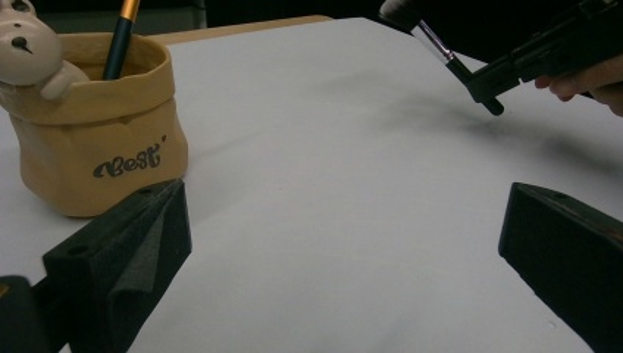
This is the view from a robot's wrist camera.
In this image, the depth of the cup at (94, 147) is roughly 0.15 m.
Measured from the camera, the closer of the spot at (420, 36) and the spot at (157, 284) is the spot at (157, 284).
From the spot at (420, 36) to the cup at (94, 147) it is 0.28 m.
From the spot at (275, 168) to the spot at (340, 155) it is 0.06 m.
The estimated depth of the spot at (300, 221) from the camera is 0.20 m.
